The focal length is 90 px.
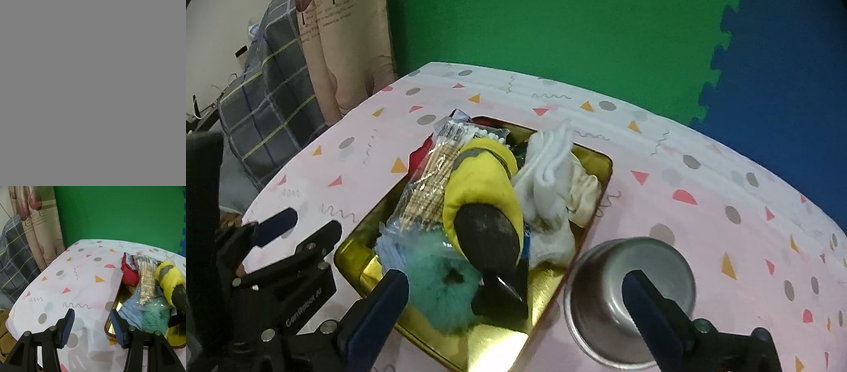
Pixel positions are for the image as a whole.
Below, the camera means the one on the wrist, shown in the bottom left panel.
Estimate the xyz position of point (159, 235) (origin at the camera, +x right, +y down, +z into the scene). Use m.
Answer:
(0.339, -0.235, 0.341)

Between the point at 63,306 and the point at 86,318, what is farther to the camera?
the point at 63,306

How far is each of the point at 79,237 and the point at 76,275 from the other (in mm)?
407

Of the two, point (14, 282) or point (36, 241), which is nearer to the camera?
point (36, 241)

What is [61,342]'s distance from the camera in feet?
0.195

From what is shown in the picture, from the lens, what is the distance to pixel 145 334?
65mm

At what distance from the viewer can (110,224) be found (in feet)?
1.444

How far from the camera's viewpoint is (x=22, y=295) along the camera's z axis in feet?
0.925

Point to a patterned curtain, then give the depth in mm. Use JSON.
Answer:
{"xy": [41, 228], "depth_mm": 361}

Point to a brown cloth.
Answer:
[0, 332]

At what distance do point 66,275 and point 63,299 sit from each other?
0.100 m

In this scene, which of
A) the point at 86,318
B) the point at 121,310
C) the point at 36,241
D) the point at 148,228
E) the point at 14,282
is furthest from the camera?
the point at 14,282

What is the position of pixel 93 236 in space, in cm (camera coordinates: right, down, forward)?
(0.3, -27.4, 53.7)

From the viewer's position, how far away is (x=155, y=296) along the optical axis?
137 mm

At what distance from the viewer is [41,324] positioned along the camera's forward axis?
186mm

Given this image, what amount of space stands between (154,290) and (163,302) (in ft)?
0.097

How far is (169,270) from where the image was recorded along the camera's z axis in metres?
0.115

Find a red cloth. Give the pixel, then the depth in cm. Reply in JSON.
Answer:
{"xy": [129, 275], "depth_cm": 18.4}

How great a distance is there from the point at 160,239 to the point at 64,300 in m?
0.521

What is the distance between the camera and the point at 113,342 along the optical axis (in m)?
0.140

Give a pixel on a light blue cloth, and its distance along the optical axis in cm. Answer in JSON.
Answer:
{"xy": [131, 312], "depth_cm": 14.7}
